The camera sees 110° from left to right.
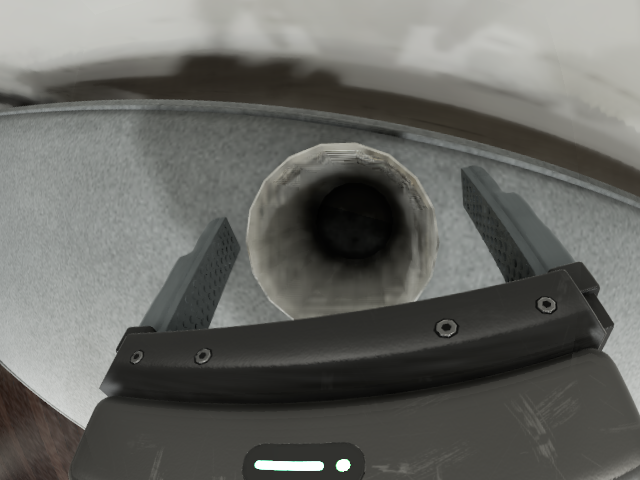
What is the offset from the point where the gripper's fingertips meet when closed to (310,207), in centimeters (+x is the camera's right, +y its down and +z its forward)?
(-1.6, -0.5, 4.1)

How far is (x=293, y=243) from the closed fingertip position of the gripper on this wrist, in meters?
0.034

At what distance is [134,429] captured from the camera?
0.170 feet

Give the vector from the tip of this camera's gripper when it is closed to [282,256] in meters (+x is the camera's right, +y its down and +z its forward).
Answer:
(-0.028, 0.022, 0.003)

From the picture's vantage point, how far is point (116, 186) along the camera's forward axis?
9.34 inches

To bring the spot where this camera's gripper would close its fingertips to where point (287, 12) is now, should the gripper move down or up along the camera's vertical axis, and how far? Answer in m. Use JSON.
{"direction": "up", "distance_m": 0.137}

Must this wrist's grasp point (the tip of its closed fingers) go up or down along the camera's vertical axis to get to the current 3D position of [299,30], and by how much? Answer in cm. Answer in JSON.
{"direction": "up", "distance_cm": 14.1}

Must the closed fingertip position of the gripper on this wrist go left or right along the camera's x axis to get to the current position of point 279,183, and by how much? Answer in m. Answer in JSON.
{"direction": "left", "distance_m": 0.027}

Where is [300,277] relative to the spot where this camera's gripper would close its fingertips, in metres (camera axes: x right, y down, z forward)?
(-0.020, 0.032, 0.007)

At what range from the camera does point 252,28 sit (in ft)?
0.709

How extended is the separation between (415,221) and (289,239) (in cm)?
6.2

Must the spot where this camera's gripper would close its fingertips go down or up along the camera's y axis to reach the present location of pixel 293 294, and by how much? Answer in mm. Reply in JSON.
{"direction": "down", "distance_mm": 37}

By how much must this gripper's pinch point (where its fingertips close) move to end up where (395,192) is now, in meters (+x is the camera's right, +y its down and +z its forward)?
(0.026, -0.009, 0.008)

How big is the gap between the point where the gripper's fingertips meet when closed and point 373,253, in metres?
0.064

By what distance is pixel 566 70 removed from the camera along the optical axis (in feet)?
0.519

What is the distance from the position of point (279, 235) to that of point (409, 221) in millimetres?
62

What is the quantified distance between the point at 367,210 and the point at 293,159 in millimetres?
94

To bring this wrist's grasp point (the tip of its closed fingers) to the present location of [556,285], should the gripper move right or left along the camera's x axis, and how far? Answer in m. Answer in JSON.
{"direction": "right", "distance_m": 0.037}

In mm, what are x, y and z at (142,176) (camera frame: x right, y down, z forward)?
(-138, -49, 231)

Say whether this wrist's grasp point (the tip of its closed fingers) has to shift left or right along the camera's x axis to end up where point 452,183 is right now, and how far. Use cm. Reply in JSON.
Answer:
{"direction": "right", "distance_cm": 7.4}
